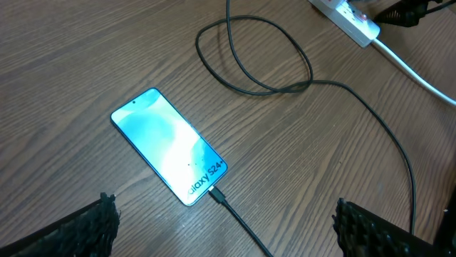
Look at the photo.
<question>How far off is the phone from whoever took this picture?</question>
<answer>I'd say 11.9 inches.</answer>
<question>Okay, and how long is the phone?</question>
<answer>Around 6.2 inches long.</answer>
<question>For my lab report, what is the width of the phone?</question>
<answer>Something like 2.9 inches.</answer>
